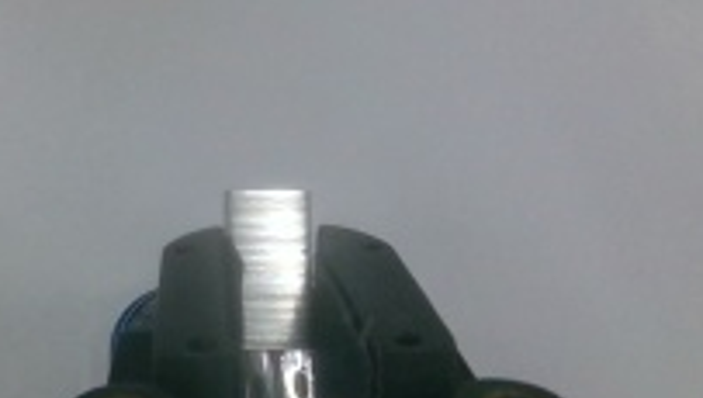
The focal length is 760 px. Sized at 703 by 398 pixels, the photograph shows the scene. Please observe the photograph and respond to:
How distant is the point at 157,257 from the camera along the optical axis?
0.593 ft

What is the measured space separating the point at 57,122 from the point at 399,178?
0.300 ft

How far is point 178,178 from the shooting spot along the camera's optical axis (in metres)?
0.19

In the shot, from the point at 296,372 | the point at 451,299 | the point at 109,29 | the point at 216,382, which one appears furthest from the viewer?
the point at 109,29

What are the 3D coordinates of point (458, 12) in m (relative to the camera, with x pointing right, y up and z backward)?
(0.029, 0.052, -0.225)

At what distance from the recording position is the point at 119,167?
189mm

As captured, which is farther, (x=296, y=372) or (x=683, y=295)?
(x=683, y=295)

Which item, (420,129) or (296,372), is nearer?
(296,372)

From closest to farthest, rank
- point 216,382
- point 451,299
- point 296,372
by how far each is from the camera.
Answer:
point 216,382 → point 296,372 → point 451,299

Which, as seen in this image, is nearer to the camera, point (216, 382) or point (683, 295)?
point (216, 382)

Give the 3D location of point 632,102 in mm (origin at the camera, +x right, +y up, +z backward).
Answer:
(72, 25, -219)

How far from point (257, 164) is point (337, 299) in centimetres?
11.3

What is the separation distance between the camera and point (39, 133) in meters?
0.19

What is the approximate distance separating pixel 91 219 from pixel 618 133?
0.14 metres

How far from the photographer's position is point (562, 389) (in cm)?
18.1

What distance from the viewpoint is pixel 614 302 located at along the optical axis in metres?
0.19

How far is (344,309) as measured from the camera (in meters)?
0.08

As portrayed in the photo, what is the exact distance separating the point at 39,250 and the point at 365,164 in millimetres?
86

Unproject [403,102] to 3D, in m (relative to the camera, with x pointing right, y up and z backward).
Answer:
(0.013, 0.026, -0.210)

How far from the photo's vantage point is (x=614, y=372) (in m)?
0.18

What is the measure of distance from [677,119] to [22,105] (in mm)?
173

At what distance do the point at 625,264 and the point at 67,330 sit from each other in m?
0.14

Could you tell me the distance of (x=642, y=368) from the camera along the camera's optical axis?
7.33 inches
